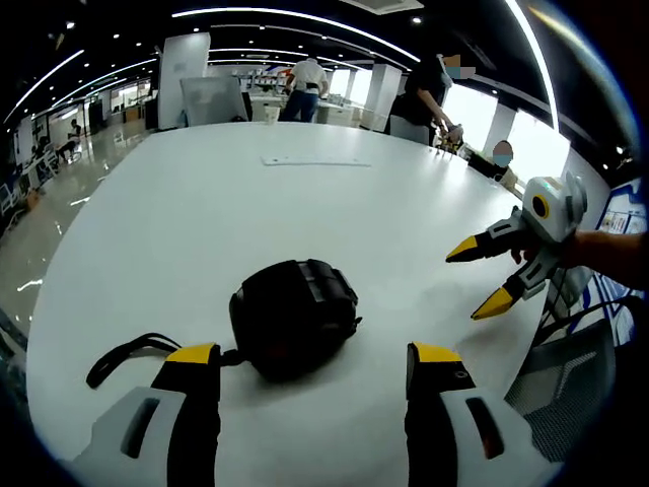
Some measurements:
(1) The point at 453,207 closer than 0.83 m to the lens? (yes/no)
Solution: Yes.
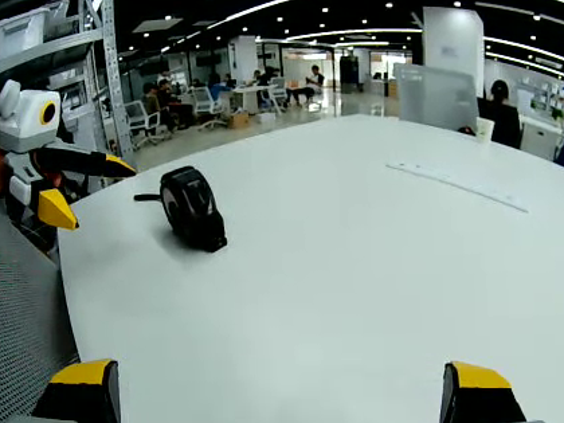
(2) The point at 306,230 closer than 0.17 m to the lens? (yes/no)
Solution: No.
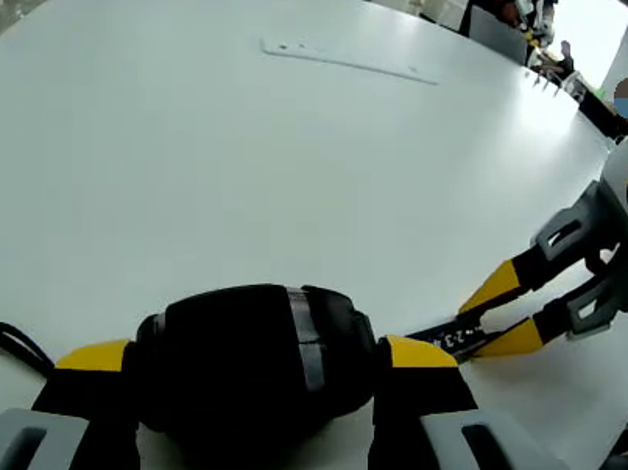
(3) The point at 340,203 closer than 0.3 m to the lens? (yes/no)
Solution: Yes.
